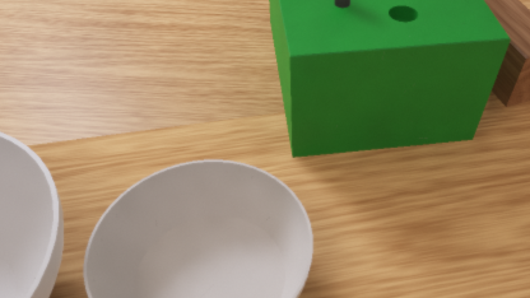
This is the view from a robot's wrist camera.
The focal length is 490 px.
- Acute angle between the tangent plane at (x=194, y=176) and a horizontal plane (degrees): 76
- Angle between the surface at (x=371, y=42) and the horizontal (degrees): 1
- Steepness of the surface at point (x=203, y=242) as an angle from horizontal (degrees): 0
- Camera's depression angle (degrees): 47
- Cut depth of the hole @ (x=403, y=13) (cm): 0.7
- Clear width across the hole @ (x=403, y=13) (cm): 1.4
